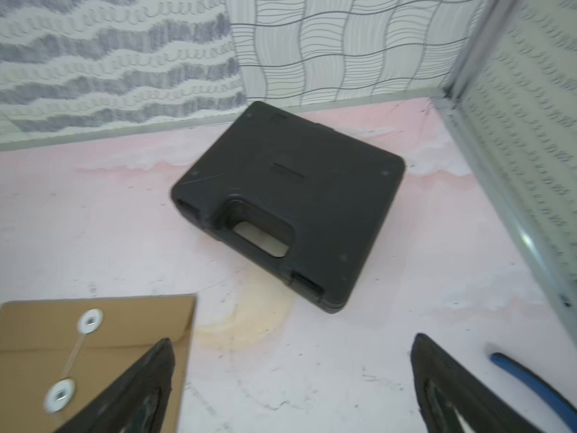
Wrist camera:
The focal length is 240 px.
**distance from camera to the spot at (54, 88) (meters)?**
Approx. 0.385 meters

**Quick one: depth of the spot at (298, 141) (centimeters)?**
Approx. 30.7 centimeters

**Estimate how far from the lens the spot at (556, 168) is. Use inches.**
Approx. 12.7 inches

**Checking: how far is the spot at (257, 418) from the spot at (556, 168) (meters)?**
Approx. 0.464 meters

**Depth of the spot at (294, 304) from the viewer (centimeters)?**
Approx. 27.9 centimeters

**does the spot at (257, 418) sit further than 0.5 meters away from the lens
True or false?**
False

